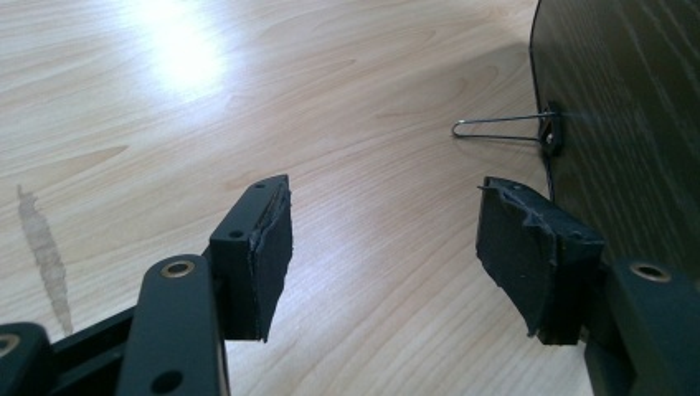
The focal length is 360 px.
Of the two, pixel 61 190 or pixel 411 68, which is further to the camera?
pixel 411 68

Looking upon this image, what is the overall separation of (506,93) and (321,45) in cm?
15.9

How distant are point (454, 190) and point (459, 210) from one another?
0.049 feet

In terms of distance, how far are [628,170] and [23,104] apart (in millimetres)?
326

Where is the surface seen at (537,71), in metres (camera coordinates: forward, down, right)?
(0.313, -0.111, 0.167)

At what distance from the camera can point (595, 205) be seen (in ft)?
0.623

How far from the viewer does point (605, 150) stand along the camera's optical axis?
7.31 inches

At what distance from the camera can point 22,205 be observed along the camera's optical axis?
0.176 meters

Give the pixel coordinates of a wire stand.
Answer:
(502,126)

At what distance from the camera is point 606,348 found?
0.066m

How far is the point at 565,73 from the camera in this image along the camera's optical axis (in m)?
0.249

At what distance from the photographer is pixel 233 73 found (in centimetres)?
25.2

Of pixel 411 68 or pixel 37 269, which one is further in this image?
pixel 411 68

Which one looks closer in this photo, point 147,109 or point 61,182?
point 61,182

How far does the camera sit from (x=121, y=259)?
0.558ft

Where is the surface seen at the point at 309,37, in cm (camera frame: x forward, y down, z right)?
(29.1, -13.1, -3.2)

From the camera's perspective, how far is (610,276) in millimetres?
67

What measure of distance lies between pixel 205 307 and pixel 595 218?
7.92 inches

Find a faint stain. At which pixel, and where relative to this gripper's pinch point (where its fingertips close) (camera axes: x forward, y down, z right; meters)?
(40,248), offset (0.054, 0.017, -0.156)
